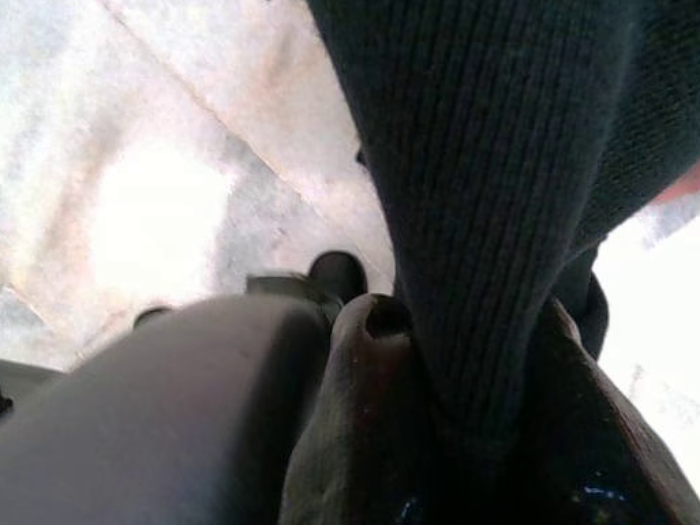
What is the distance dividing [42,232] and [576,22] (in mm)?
693

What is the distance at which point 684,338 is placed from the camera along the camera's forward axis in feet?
1.979

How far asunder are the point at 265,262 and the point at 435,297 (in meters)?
0.566

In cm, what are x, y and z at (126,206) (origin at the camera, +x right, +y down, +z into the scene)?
(-25.1, -6.2, 63.0)

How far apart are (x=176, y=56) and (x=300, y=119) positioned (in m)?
0.156

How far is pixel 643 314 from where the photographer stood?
60.7 centimetres

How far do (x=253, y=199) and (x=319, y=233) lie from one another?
83 mm

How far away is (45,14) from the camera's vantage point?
2.086ft

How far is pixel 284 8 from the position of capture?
2.000ft

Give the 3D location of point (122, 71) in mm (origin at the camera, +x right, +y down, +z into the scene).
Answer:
(-254, -213, 628)

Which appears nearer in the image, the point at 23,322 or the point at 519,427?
the point at 519,427

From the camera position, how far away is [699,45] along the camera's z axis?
7.6 centimetres

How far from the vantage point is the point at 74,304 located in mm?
637

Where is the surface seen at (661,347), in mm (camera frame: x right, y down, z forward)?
(347, 95, 607)

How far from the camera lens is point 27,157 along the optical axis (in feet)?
2.099

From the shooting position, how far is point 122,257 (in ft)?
2.069

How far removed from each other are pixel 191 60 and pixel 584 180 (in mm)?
632

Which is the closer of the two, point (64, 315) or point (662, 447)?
point (662, 447)

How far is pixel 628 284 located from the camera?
0.607 m

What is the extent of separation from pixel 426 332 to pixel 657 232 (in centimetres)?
63.1

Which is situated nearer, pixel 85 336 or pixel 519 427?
pixel 519 427
